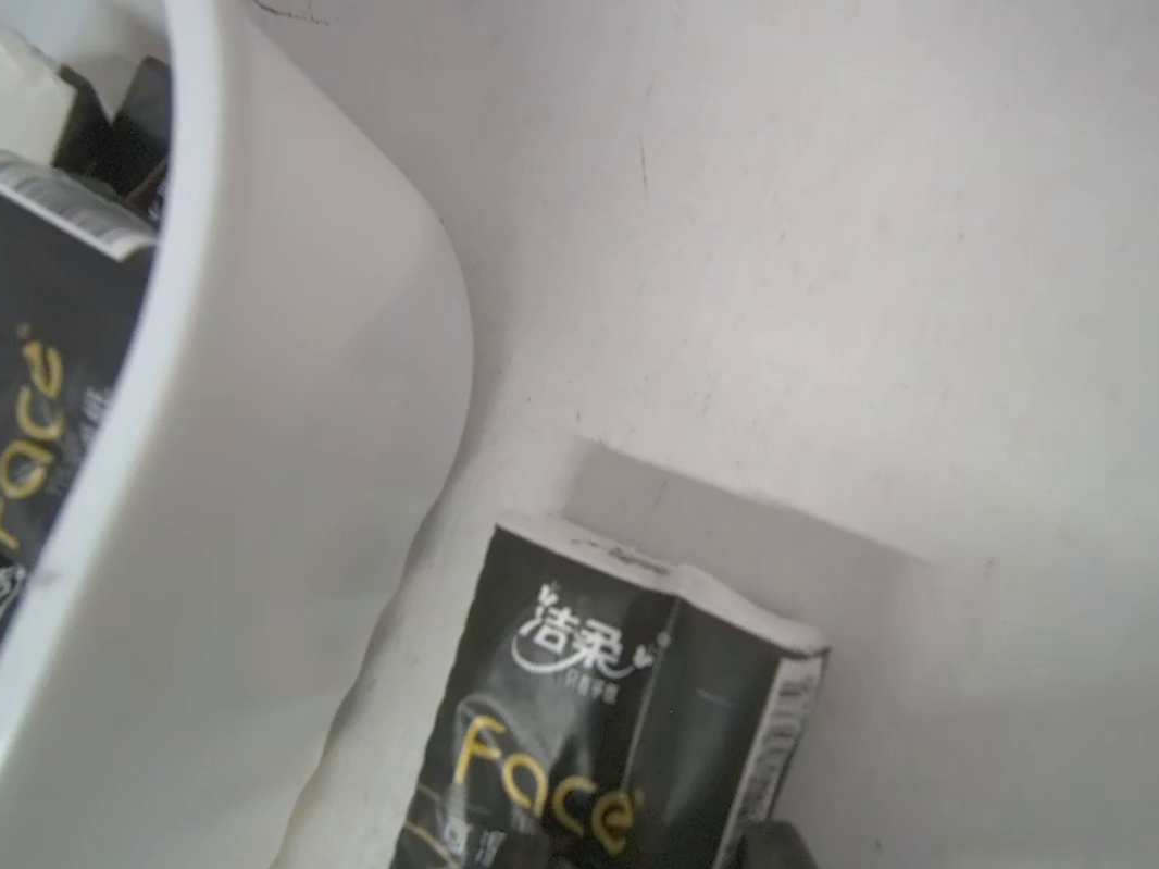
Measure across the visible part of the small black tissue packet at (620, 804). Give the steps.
Physical size ≈ 3.9 cm
Edge pixels: (427, 744), (736, 841)
Apparent size = √((736 − 427)² + (841 − 744)²) = 324 px
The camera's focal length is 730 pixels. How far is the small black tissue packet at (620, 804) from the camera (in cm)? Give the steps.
Distance from the camera = focal length × physical size / apparent size = 730 × 3.9 / 324 = 8.8 cm
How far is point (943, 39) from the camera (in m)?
0.11
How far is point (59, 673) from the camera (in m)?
0.06
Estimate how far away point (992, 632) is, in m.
0.09
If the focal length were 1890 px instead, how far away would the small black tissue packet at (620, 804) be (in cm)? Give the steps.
Distance from the camera = focal length × physical size / apparent size = 1890 × 3.9 / 324 = 22.8 cm
